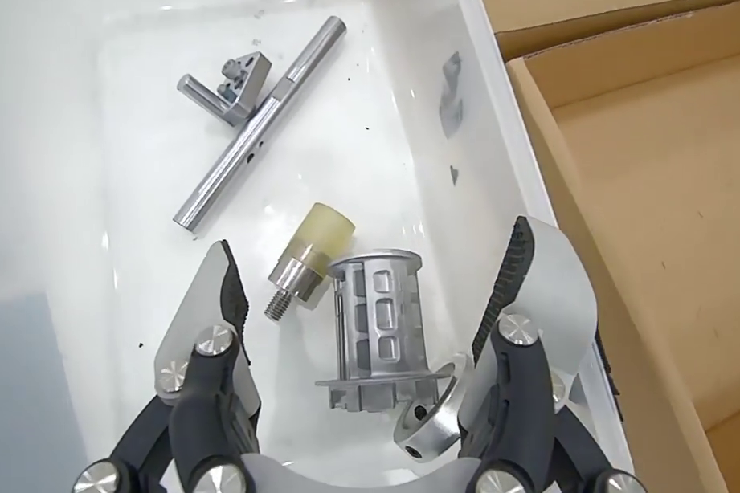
> Which should a helper touch first if told to work through the objects from right to left in this photo, the slotted grey cylinder at (x=379, y=326) or the small bracket at (x=239, y=85)?
The slotted grey cylinder
> If a plate must go to the right of both the slotted grey cylinder at (x=379, y=326) and the long steel rod at (x=260, y=123) in the image, which one must it go beside, the long steel rod at (x=260, y=123) or the slotted grey cylinder at (x=379, y=326)?
The slotted grey cylinder
> With a gradient filter shading the upper part of the frame, which of the slotted grey cylinder at (x=379, y=326) or the long steel rod at (x=260, y=123) receives heavier shading?
The long steel rod
